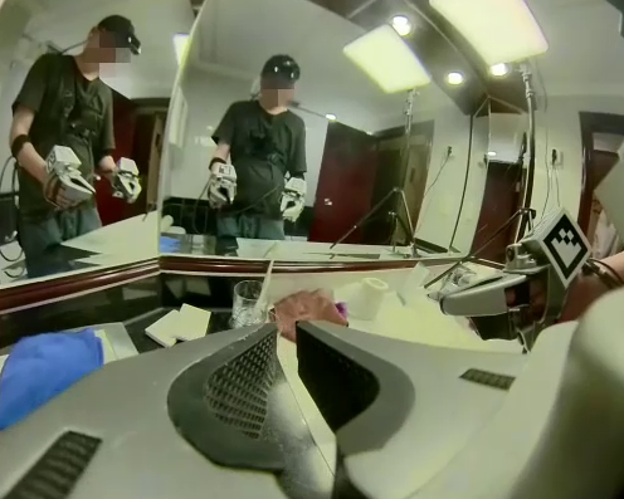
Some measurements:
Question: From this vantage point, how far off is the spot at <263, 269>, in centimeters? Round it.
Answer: 43 centimeters

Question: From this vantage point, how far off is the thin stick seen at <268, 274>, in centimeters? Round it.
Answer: 40 centimeters

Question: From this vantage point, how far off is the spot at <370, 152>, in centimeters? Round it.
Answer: 203 centimeters

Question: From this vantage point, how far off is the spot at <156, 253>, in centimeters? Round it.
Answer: 31 centimeters

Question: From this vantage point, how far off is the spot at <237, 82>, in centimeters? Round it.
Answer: 125 centimeters

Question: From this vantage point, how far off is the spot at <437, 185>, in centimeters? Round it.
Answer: 144 centimeters

